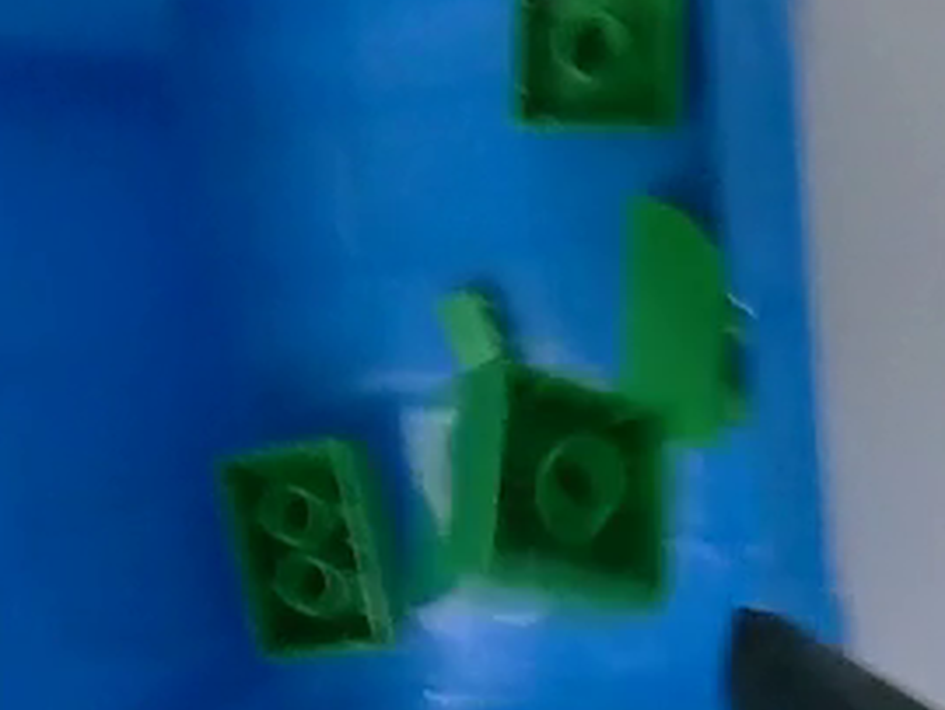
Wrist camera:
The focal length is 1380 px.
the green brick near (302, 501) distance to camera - 31.6 cm
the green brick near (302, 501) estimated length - 4.9 cm
